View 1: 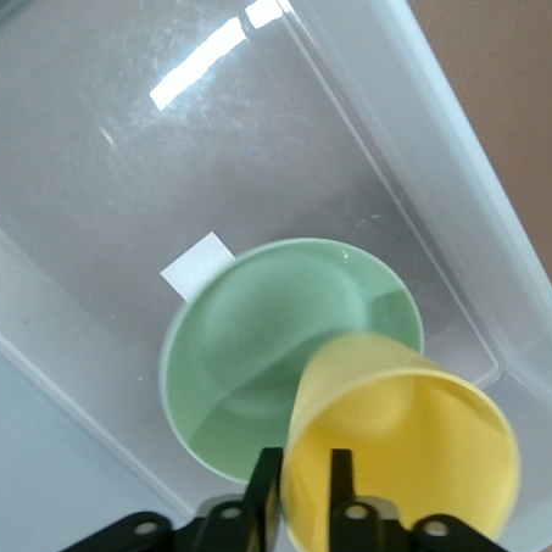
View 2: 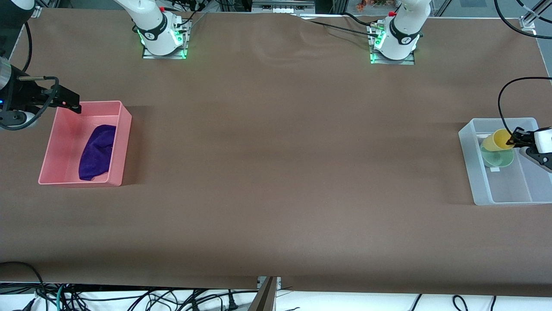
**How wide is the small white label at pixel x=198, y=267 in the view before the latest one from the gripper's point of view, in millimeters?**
18mm

